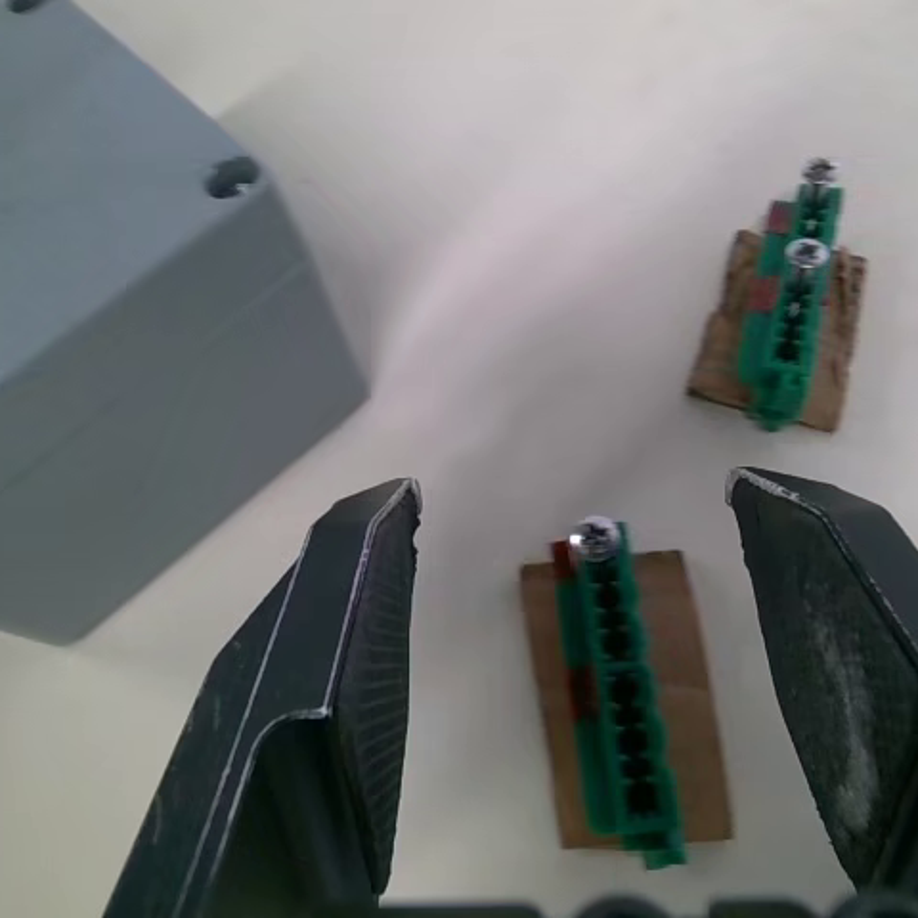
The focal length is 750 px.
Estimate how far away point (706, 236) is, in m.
0.153
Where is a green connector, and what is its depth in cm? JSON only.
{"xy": [618, 725], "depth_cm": 10.3}
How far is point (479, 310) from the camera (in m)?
0.149
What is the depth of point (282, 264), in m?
0.105
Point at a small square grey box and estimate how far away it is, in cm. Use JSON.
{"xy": [113, 343], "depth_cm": 9.4}
